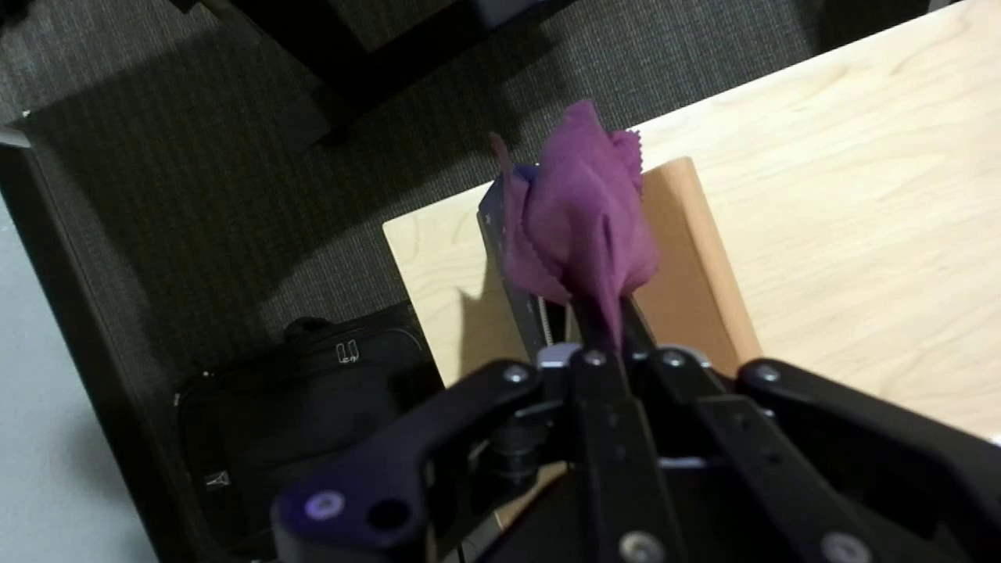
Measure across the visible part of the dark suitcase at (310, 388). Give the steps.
Real span ≈ 45.8 cm
Opposite edges: (198, 502), (392, 307)
Span in pixels = √((392 - 198)² + (502 - 307)²) = 275 px
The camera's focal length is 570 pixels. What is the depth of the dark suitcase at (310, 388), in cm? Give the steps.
Depth = focal length · real span / span in pixels = 570 · 45.8 / 275 = 94.9 cm
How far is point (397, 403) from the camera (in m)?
0.90
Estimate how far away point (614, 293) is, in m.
0.15
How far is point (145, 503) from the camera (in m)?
1.11
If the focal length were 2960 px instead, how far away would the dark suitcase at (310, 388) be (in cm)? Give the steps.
Depth = focal length · real span / span in pixels = 2960 · 45.8 / 275 = 493.0 cm
